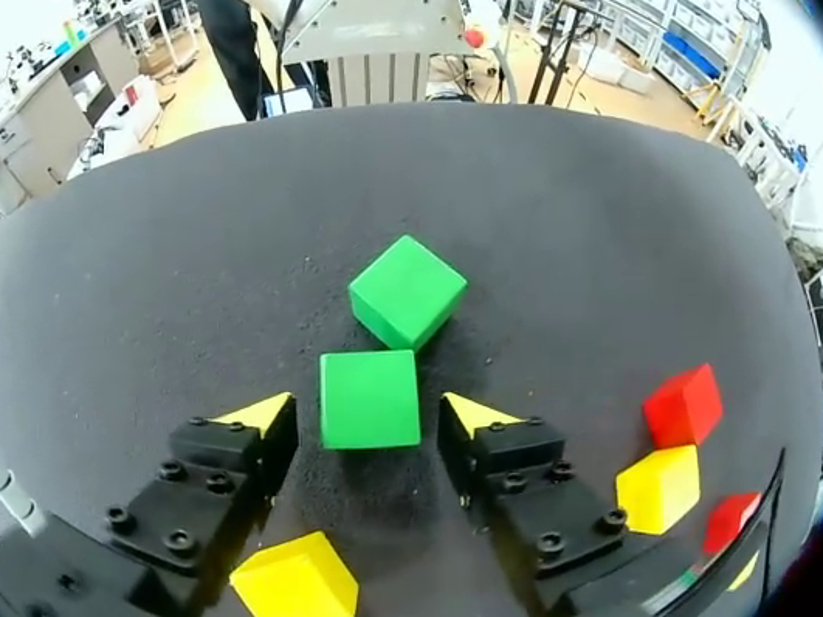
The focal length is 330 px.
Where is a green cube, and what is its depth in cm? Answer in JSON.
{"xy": [371, 400], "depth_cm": 9.3}
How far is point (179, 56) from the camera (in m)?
1.844
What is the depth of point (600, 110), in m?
1.587
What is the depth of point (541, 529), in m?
0.043
